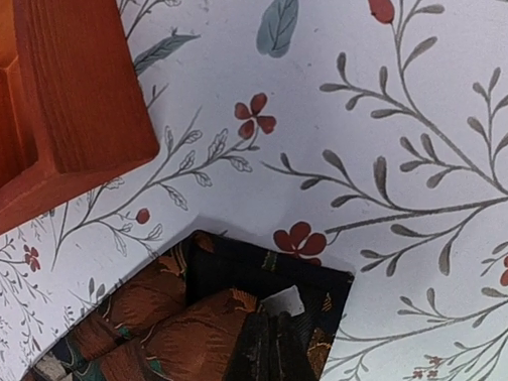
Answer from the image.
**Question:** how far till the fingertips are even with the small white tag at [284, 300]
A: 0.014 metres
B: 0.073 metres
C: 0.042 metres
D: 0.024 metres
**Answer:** A

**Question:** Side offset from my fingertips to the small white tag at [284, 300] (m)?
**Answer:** Right by 0.005 metres.

